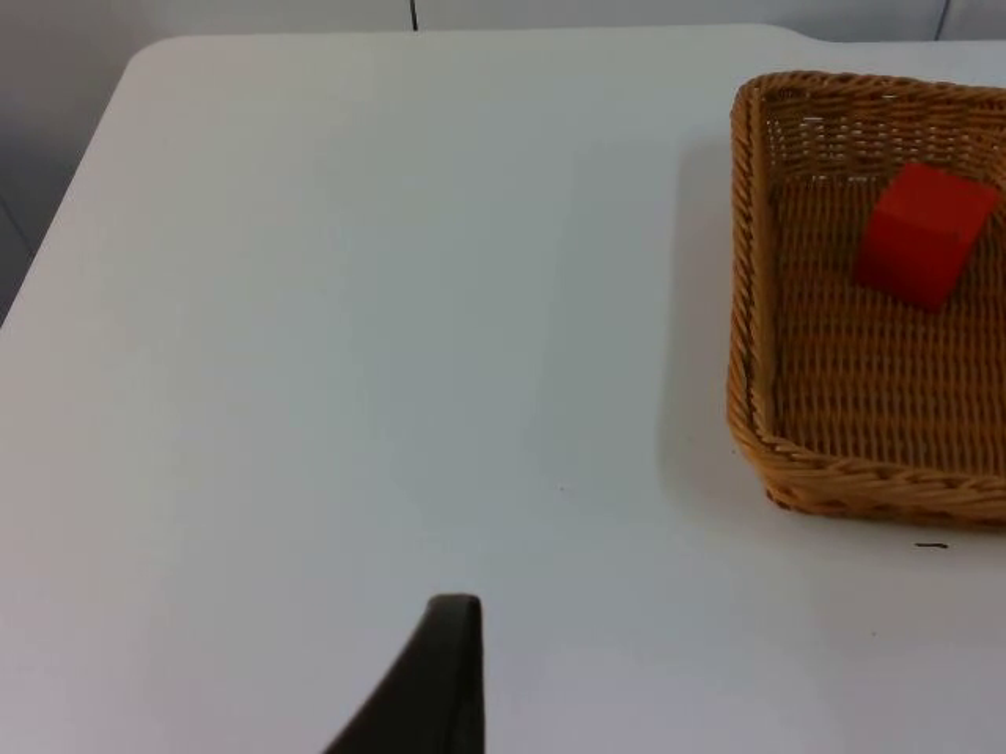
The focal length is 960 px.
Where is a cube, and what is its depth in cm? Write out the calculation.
Position in the image: (926, 236)
Edges: (897, 299), (950, 173)
Apparent size = sqrt((950 - 897)^2 + (299 - 173)^2) = 137 px
Physical size ≈ 6.7 cm
Depth = focal length * physical size / apparent size = 960 * 6.7 / 137 = 46.9 cm
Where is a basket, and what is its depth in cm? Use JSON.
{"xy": [739, 362], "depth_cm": 42.5}
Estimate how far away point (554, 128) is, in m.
0.645
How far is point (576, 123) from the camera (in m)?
0.648
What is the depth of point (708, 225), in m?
0.579
